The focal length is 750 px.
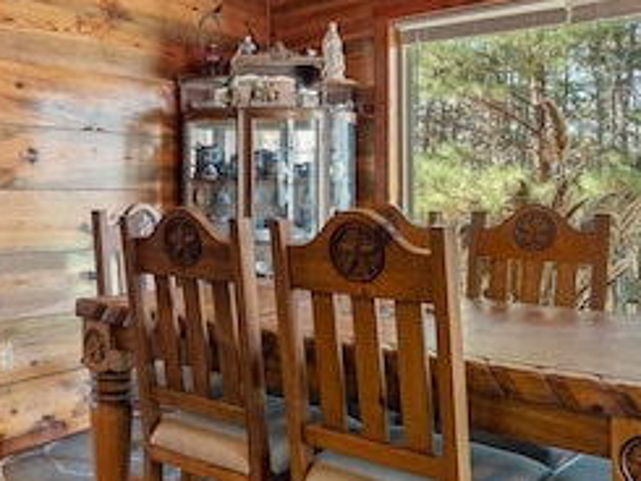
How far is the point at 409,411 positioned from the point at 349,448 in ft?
0.61

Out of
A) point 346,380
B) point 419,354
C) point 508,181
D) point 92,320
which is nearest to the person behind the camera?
point 419,354

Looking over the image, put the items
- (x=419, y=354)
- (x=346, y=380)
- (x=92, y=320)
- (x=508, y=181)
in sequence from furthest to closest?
(x=508, y=181) > (x=92, y=320) > (x=346, y=380) > (x=419, y=354)

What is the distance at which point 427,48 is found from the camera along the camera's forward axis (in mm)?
4275

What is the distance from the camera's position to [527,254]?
2.70m

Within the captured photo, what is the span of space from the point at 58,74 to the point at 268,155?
1.16 meters

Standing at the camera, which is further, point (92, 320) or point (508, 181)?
point (508, 181)

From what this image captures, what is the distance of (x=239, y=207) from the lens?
13.4ft

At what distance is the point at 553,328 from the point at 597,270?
1.83 feet

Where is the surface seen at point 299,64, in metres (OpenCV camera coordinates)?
(-0.13, -0.96, 4.05)

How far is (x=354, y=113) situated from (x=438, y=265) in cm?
293

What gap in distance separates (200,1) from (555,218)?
2569 mm

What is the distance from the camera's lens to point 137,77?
3.97m

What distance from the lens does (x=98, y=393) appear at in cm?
236

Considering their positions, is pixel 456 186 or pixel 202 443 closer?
pixel 202 443

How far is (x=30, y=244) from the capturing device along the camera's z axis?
11.3ft

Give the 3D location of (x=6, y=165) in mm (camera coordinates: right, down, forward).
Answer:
(-1458, -346, 3303)

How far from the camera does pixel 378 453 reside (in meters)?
1.68

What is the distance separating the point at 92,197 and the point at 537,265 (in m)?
2.19

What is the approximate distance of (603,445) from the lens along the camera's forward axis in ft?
5.30

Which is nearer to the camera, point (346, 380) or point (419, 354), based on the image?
point (419, 354)

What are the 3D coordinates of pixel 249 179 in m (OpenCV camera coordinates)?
(-0.40, -0.34, 4.01)

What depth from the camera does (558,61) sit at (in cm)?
390
